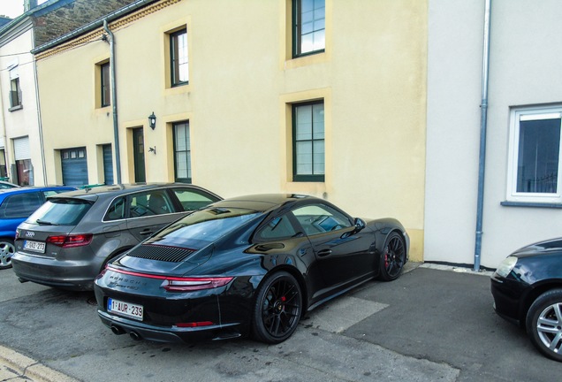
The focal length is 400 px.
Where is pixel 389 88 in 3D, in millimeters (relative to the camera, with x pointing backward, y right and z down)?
(-7027, 1905, -1796)

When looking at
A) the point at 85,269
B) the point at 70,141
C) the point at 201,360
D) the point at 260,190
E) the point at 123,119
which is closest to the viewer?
the point at 201,360

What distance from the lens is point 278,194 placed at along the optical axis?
5.28 metres

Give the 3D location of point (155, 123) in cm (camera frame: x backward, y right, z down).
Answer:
(-1152, -363, -195)

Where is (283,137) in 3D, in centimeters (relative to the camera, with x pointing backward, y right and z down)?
(-855, 5, -114)

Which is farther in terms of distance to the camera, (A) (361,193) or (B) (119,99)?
(B) (119,99)

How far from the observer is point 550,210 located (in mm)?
5762

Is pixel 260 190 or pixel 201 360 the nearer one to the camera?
pixel 201 360

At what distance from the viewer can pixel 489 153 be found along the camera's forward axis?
6.20 metres

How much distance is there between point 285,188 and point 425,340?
16.6ft

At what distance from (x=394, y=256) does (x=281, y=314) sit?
255 centimetres

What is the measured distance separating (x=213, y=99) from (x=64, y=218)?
536cm

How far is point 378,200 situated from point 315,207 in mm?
2626

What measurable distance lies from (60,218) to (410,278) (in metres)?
5.12

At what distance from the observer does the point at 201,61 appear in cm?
1012

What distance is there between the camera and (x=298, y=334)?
420 cm

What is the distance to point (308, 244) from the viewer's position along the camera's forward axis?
4484 mm

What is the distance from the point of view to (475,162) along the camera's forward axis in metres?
6.33

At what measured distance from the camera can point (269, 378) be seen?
3.36 metres

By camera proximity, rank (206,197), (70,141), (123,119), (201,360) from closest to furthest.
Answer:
1. (201,360)
2. (206,197)
3. (123,119)
4. (70,141)

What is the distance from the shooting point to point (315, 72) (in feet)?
26.2

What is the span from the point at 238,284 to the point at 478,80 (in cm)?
504

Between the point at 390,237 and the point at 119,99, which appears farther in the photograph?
the point at 119,99
